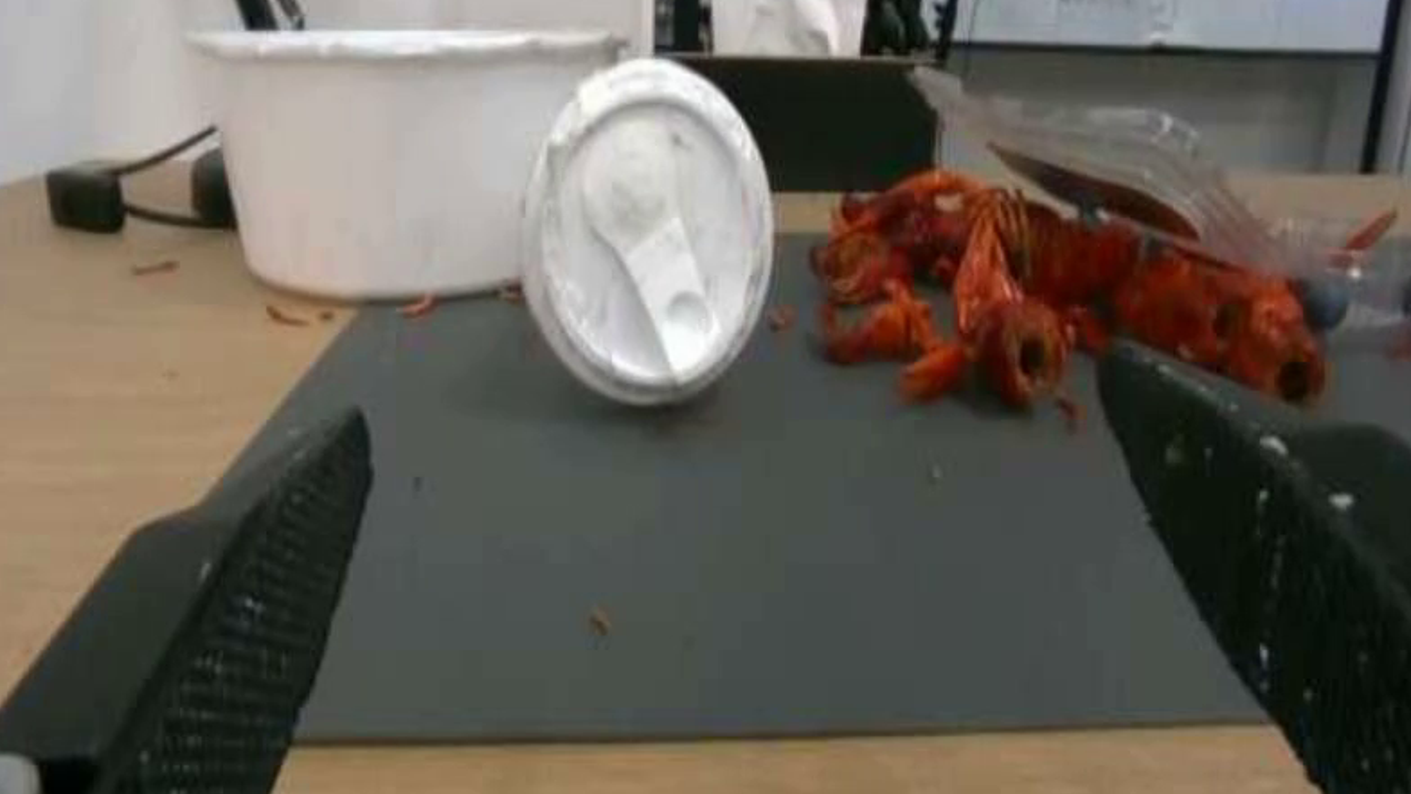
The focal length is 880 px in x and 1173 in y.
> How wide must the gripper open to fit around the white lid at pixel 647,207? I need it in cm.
It measures about 8.3 centimeters.
